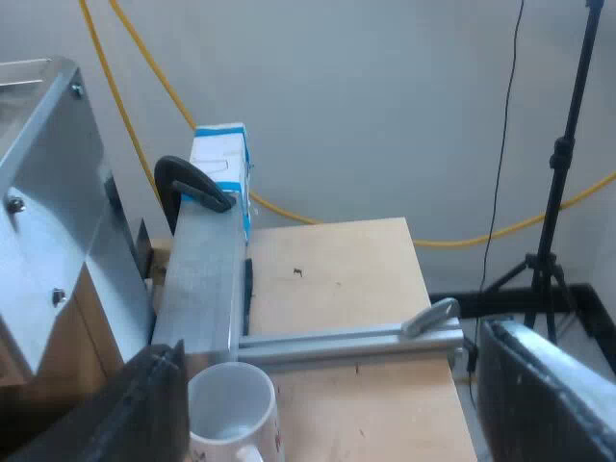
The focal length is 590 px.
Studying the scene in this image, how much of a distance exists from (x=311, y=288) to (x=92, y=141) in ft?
1.151

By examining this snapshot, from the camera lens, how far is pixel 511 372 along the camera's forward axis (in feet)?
0.319

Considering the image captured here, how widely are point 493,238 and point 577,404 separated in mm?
1449

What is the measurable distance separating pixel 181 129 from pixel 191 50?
0.567ft

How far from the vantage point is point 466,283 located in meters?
1.589

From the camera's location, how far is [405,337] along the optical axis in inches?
24.84

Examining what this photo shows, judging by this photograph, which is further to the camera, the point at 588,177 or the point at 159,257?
the point at 588,177

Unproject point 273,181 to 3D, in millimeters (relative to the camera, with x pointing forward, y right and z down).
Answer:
(1372, -100, -142)

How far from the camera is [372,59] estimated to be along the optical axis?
1.214 m

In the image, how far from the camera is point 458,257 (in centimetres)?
153.6

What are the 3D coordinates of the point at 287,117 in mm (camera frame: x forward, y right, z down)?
(1279, -64, -270)

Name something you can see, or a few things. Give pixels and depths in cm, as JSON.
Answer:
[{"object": "mug", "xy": [232, 399], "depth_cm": 53.6}, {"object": "counter", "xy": [337, 279], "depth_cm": 76.5}]

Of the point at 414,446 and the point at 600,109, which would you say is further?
the point at 600,109

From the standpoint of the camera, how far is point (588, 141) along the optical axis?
135.8 cm

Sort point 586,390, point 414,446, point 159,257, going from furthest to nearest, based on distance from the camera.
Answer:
point 159,257 > point 414,446 > point 586,390

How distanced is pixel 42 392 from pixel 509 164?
1.149m

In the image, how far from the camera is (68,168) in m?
0.434

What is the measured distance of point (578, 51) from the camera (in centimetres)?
124.0
